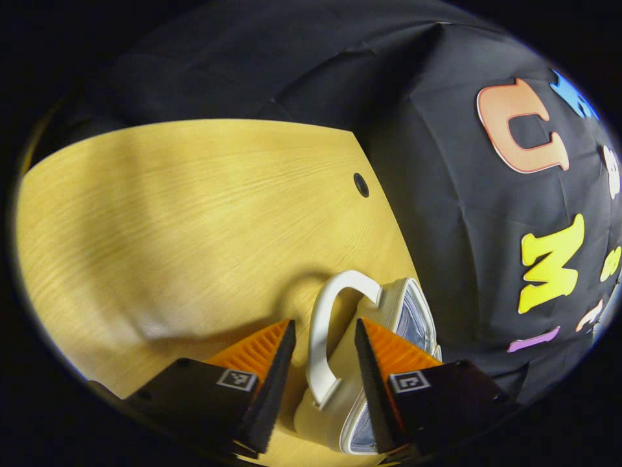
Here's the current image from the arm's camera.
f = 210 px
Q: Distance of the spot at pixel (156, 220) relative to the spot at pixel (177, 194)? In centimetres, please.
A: approx. 2.7 centimeters
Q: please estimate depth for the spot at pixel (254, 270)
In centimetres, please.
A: approx. 15.3 centimeters
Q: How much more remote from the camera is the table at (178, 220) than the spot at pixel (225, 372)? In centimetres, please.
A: approx. 5.5 centimeters
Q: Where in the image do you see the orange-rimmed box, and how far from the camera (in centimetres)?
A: no orange-rimmed box in view
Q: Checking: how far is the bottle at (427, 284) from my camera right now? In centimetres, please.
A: not in view
